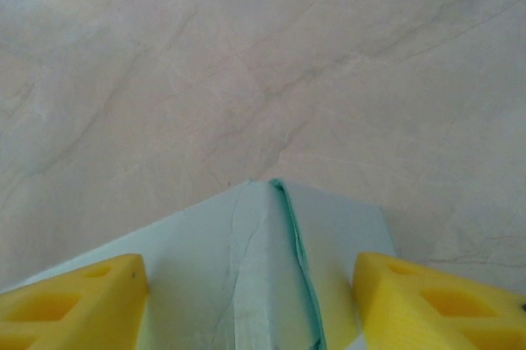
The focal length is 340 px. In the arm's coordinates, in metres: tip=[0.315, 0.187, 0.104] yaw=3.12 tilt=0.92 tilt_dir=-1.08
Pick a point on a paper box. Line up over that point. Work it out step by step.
Paper box: at (203, 254)
Spot straight below the gripper: (248, 271)
Offset right in the picture ≈ -0.008 m
Offset up in the picture ≈ 0.004 m
Picture right, in the arm's axes = (cos(yaw), sin(yaw)) = (cos(3.12), sin(3.12)) = (-1.000, 0.022)
Picture up, in the arm's axes = (-sin(yaw), cos(yaw)) = (-0.022, -1.000)
Move = offset right · picture right + offset up · picture up = -0.008 · (-1.000, 0.022) + 0.004 · (-0.022, -1.000) = (0.008, -0.004) m
New position = tip + move = (0.315, 0.187) + (0.008, -0.004) = (0.323, 0.183) m
Distance to move = √(0.008² + (-0.004)²) = 0.009 m
Lined up before the move (within 0.02 m)? 0.009 < 0.02, so yes
